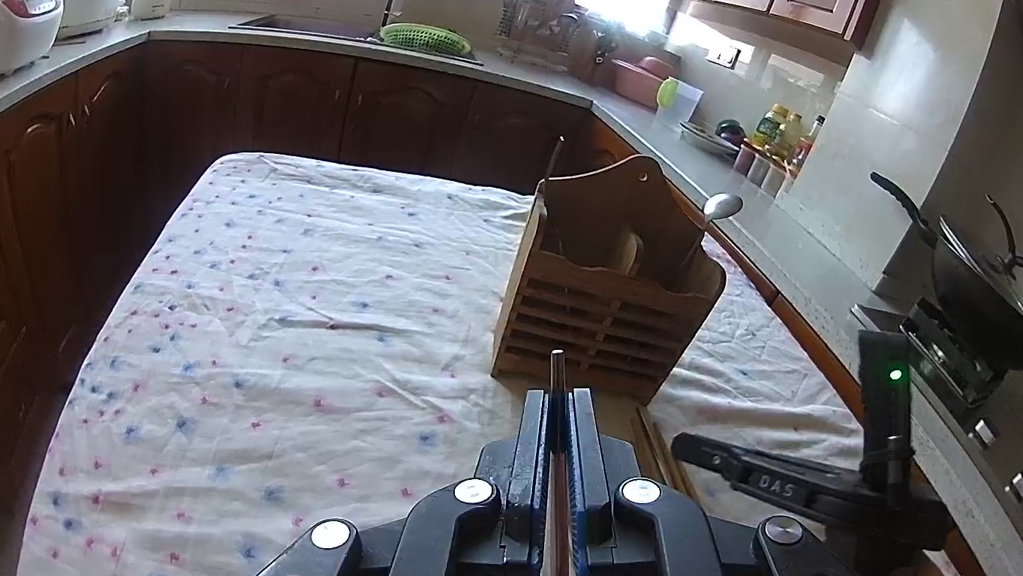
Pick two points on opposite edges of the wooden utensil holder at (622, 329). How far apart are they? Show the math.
Real size ≈ 18.5 cm
Edges: (596, 387), (636, 156)
Size in pixels = sqrt((636 - 596)^2 + (387 - 156)^2) = 234 px
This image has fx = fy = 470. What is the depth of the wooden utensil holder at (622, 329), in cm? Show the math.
Depth = focal length * real size / size in pixels = 470 * 18.5 / 234 = 37.2 cm
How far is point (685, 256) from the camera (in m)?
0.369
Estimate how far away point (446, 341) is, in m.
0.372
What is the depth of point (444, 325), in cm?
38.8
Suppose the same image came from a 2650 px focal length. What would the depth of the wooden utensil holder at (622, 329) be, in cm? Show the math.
Depth = focal length * real size / size in pixels = 2650 * 18.5 / 234 = 209.5 cm
